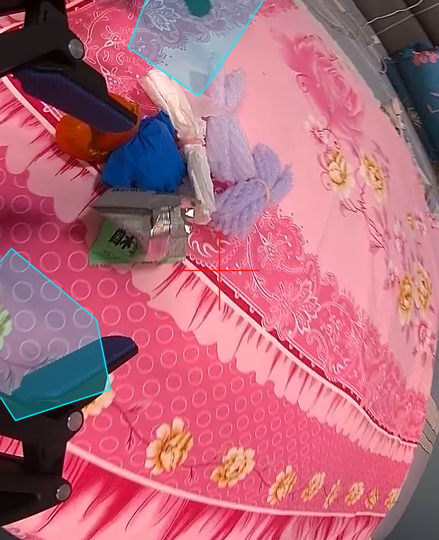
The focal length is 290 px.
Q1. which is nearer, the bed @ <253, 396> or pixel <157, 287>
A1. pixel <157, 287>

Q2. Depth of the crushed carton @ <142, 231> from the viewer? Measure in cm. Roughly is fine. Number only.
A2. 17

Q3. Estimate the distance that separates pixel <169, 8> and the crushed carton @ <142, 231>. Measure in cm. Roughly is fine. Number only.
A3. 32

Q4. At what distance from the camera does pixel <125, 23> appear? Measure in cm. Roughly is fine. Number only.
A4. 21

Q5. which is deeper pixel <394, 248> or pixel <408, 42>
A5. pixel <408, 42>

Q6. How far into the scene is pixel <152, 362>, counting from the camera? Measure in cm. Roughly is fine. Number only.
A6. 21

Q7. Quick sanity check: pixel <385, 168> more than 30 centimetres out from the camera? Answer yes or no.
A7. yes

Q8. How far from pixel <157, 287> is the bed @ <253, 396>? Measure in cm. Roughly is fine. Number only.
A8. 15

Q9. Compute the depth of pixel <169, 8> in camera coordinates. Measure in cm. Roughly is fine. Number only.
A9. 25

